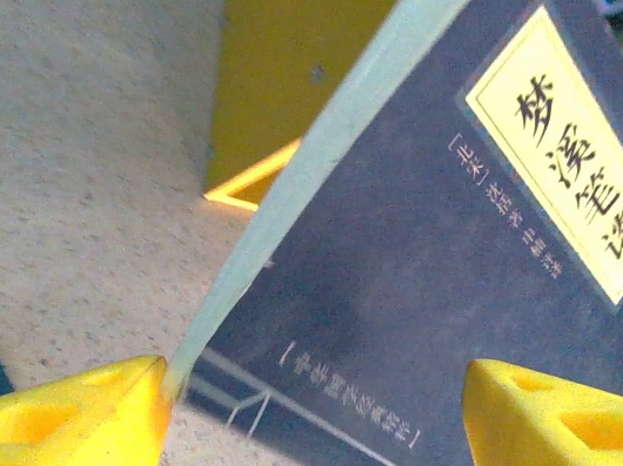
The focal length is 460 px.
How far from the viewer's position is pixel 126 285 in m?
0.304

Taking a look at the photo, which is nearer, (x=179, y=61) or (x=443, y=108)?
(x=443, y=108)

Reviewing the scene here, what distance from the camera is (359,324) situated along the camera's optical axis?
0.102 metres

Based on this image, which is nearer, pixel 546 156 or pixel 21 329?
pixel 546 156

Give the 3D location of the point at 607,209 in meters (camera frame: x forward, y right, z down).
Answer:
(0.131, 0.085, -0.007)

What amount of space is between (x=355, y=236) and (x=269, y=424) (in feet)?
0.140

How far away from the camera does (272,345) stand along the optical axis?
0.305 ft

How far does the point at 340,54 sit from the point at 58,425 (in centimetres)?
22.3

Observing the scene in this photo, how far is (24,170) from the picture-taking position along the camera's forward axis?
0.279 m

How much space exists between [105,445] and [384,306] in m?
0.061

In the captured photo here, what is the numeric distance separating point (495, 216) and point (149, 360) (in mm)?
85

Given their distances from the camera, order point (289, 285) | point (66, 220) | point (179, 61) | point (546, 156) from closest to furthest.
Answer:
point (289, 285) < point (546, 156) < point (66, 220) < point (179, 61)

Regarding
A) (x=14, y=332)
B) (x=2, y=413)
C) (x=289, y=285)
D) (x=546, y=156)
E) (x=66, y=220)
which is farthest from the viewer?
(x=66, y=220)

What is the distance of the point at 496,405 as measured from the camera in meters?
0.077

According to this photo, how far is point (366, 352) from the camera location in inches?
4.12

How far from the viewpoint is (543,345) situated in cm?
13.3

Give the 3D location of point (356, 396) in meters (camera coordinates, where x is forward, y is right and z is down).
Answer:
(0.106, 0.010, 0.037)

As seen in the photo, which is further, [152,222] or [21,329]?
[152,222]

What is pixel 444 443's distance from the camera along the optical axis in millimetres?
123

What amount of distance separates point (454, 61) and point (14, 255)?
27.1 cm

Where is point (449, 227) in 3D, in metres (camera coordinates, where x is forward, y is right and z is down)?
(0.107, 0.032, -0.001)

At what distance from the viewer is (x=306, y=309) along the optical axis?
9.5cm

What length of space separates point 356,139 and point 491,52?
0.038 meters
